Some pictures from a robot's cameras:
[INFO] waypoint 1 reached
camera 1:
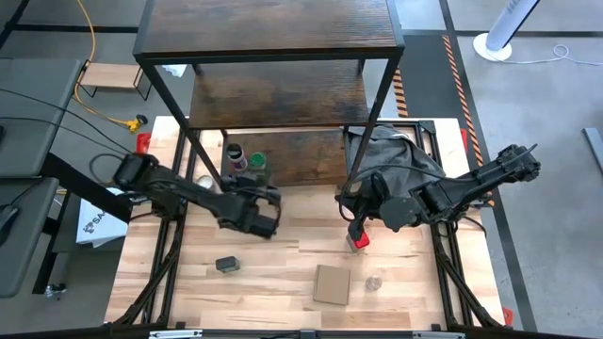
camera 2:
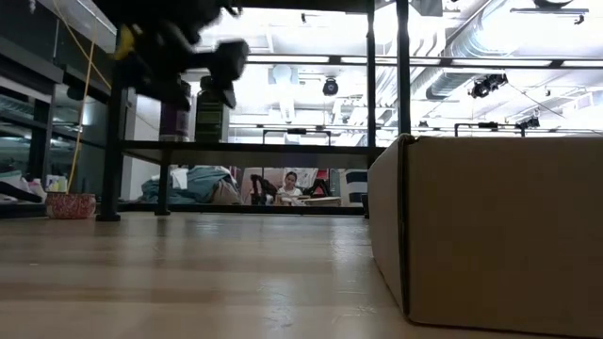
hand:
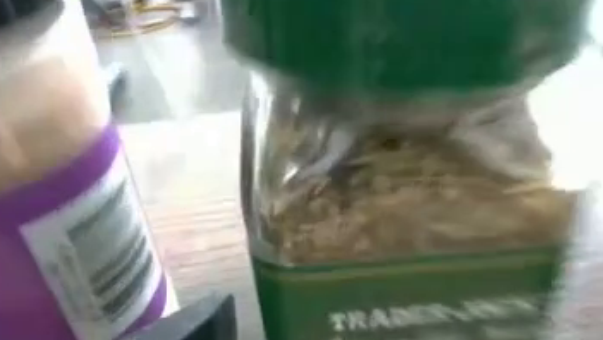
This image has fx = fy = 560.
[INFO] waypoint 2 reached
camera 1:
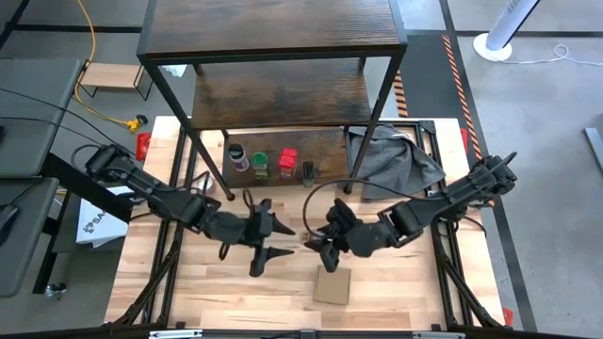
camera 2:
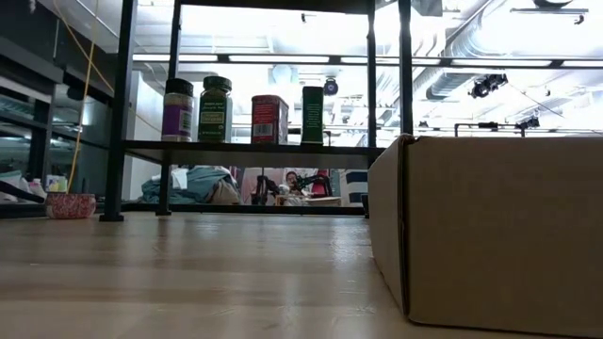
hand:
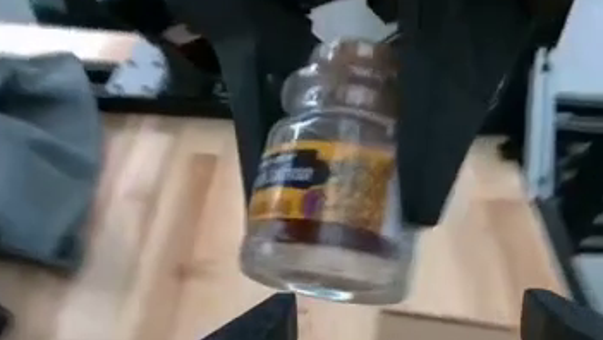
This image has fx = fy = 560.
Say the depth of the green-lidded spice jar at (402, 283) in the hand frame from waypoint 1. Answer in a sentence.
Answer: The distance from the camera to the green-lidded spice jar at (402, 283) in the hand frame from waypoint 1 comes out to 73 mm.
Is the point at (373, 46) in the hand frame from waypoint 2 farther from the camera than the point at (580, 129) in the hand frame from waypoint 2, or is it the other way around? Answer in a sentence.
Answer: When the point at (373, 46) in the hand frame from waypoint 2 and the point at (580, 129) in the hand frame from waypoint 2 are compared by camera distance, the farther is the point at (580, 129) in the hand frame from waypoint 2.
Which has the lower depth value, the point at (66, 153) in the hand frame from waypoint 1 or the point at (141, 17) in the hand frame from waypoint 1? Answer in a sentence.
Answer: The nearer to the camera, of the point at (66, 153) in the hand frame from waypoint 1 and the point at (141, 17) in the hand frame from waypoint 1, is the point at (66, 153) in the hand frame from waypoint 1.
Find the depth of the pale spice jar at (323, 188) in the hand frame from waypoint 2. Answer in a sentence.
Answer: Along the camera's viewing axis, the pale spice jar at (323, 188) in the hand frame from waypoint 2 is 122 mm out.
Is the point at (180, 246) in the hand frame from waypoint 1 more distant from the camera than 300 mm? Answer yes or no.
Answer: No
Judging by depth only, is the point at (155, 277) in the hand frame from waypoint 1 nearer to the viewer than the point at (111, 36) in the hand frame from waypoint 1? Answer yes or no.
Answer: Yes
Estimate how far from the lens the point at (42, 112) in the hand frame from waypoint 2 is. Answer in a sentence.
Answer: The distance from the camera to the point at (42, 112) in the hand frame from waypoint 2 comes out to 602 mm.
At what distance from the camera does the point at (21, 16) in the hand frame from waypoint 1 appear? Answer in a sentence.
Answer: Relative to the camera, the point at (21, 16) in the hand frame from waypoint 1 sits at a depth of 91 mm.
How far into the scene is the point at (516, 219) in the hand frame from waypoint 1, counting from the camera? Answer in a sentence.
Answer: Measured from the camera, the point at (516, 219) in the hand frame from waypoint 1 is 68 mm away.
